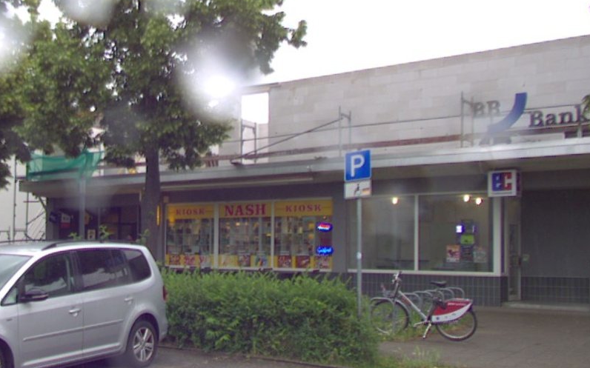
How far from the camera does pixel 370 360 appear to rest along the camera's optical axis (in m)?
10.3

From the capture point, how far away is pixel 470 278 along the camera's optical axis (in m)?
20.2

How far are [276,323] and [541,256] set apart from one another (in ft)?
40.5

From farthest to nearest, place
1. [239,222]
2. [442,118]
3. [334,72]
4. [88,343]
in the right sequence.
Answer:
[239,222] > [334,72] > [442,118] > [88,343]

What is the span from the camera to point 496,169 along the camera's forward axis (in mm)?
19561

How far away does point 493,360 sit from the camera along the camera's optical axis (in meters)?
10.9

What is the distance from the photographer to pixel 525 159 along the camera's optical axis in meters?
19.0

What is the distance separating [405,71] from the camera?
2109cm

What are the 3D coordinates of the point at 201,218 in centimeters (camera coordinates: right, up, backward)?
(-301, -106, -2415)

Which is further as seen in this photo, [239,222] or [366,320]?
[239,222]

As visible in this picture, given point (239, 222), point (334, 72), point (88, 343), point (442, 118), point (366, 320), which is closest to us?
point (88, 343)

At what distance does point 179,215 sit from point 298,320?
48.1 ft

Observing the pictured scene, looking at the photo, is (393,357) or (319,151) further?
(319,151)

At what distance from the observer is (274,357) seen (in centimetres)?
1040

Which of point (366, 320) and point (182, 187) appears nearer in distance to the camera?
point (366, 320)

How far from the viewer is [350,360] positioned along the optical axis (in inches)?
397

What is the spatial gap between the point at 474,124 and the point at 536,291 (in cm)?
462

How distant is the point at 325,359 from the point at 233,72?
7.37 meters

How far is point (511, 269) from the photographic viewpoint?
67.5 ft

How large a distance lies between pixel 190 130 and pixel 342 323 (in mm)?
6834

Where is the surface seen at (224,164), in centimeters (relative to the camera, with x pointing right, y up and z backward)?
(-222, 62, -2343)

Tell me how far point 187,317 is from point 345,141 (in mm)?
11309

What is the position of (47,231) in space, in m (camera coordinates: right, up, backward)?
(-9.32, -1.71, -27.04)
